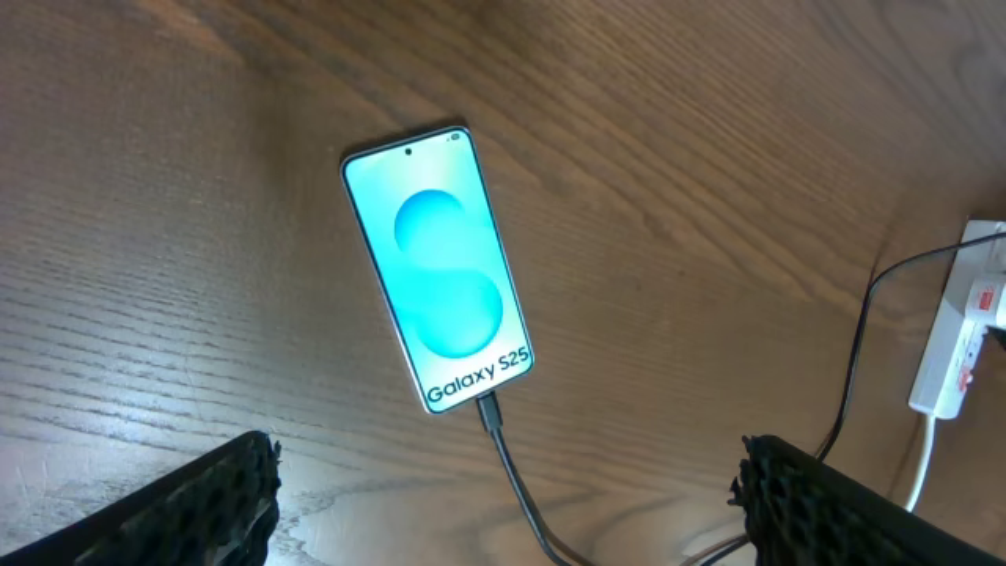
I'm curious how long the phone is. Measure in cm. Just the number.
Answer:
14.5
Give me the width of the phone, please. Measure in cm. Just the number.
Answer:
6.8
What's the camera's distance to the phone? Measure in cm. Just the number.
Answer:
25.7
